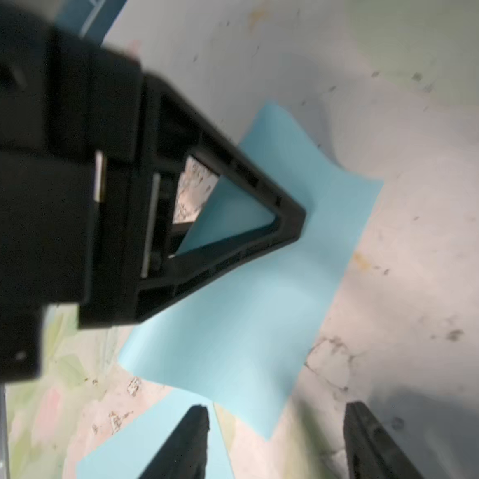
How far forward of the tool tip is the paper at (255, 316), along the tool axis?
approx. 0.038 m
For alignment with the paper at (255, 316), what lateral step should the arm take?
left 0.007 m
For alignment with the paper at (255, 316), how much vertical motion in the tool frame does the gripper need?
up 0.009 m
